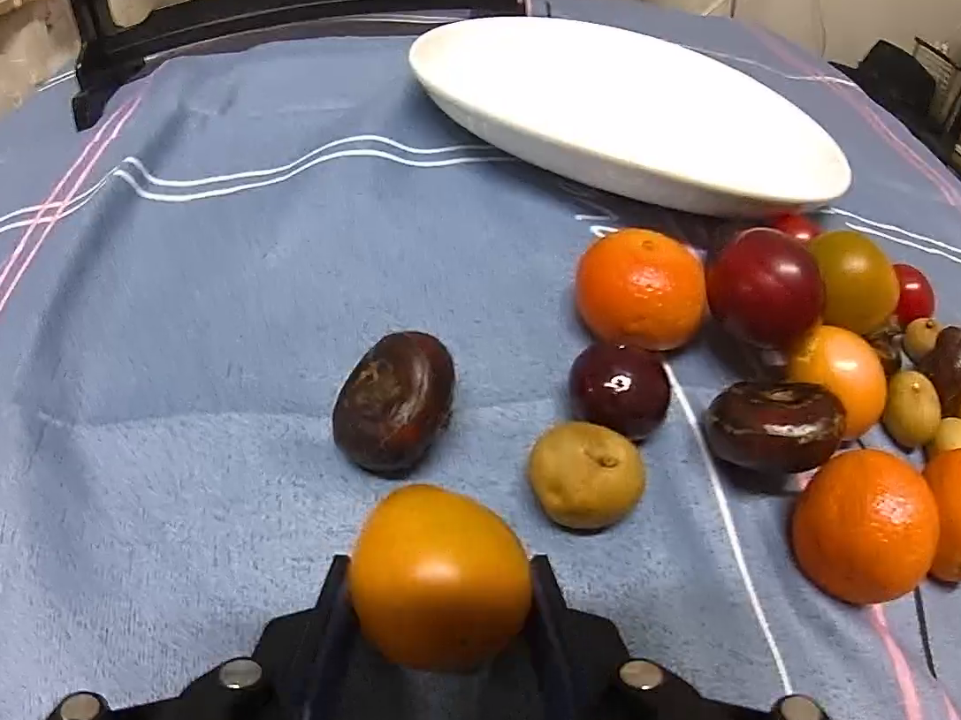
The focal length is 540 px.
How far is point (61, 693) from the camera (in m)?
0.100
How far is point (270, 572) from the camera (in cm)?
12.5
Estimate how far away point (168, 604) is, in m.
0.119
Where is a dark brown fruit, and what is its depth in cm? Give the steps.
Location: (394, 413)
Edge pixels: (354, 465), (439, 340)
Apparent span = √((439 - 354)² + (465 - 340)²) = 151 px
Actual span ≈ 3.8 cm
Distance from the camera = focal length × actual span / apparent span = 540 × 3.8 / 151 = 13.6 cm
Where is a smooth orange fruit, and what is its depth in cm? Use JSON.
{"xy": [440, 574], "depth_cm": 9.4}
